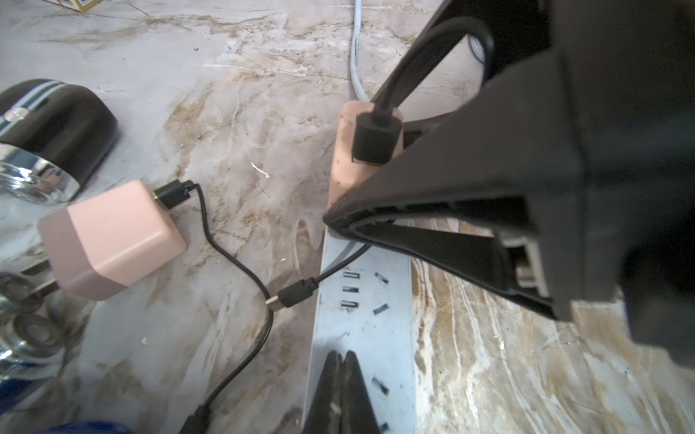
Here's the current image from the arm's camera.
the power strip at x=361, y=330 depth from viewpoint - 10.5 cm
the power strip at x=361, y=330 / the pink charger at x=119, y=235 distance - 11.8 cm
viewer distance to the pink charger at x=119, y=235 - 11.3 cm
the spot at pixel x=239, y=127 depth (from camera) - 18.1 cm
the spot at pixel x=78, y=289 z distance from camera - 10.4 cm
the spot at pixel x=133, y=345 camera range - 11.7 cm
